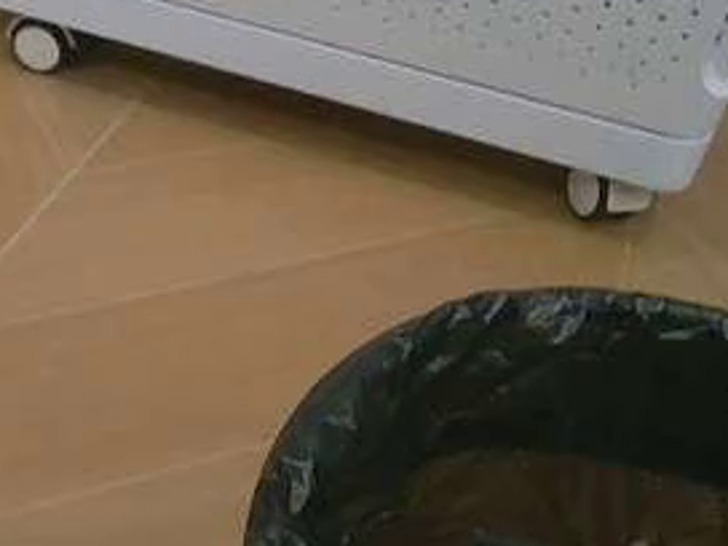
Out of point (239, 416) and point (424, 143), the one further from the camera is point (424, 143).
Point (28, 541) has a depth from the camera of 535 mm.
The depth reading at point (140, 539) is 552 mm.
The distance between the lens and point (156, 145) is 823 mm.
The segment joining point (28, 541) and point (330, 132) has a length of 453 mm.
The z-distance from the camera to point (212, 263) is 731 mm.
